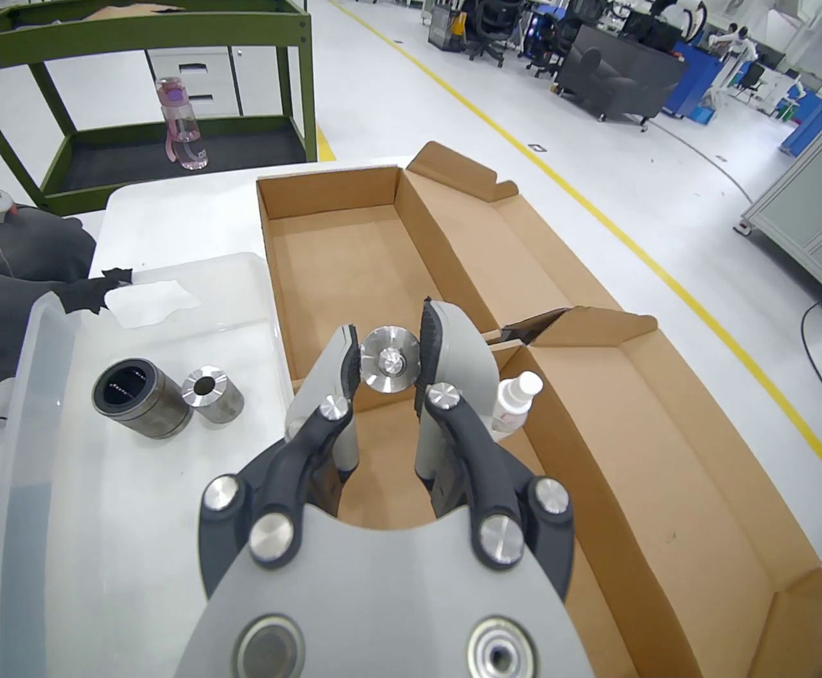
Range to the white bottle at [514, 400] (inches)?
8.2 in.
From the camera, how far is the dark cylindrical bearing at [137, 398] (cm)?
23.8 cm.
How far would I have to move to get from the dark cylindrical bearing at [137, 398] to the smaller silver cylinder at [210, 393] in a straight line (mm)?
53 mm.
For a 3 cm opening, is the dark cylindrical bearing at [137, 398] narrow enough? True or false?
False.
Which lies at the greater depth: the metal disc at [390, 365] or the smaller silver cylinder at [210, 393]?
The smaller silver cylinder.
